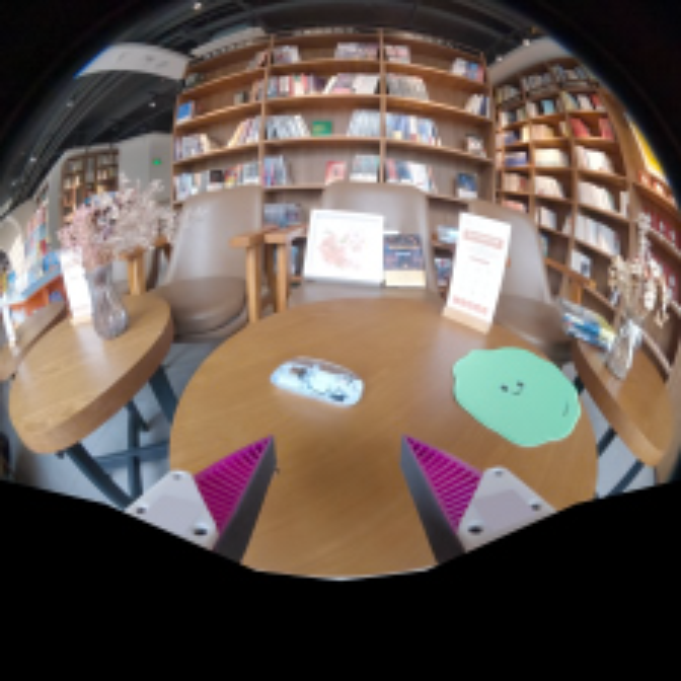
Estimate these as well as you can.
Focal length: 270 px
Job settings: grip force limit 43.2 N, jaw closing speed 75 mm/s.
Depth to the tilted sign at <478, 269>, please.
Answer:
45.1 centimeters
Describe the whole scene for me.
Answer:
The camera looks over a gripper's two jaws, with magenta ribbed inner faces, at a round wooden table in a room lined with bookshelves. A green mat with a face, a light patterned object and a standing card are on the table. Chairs sit behind it, and side tables with vases of dried-looking flowers are to the left and right.
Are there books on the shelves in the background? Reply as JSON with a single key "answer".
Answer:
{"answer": "yes"}
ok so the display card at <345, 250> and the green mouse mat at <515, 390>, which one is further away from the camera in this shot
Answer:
the display card
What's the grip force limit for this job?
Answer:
The grip force limit is 43.2 N.
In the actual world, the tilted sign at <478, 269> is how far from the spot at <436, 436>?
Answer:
34.4 centimeters
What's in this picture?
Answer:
A gripper's view of a round wooden table holding a patterned, mouse-shaped object, a green mat with a face and a standing card, with bookshelves behind.
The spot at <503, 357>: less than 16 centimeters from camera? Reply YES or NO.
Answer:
NO
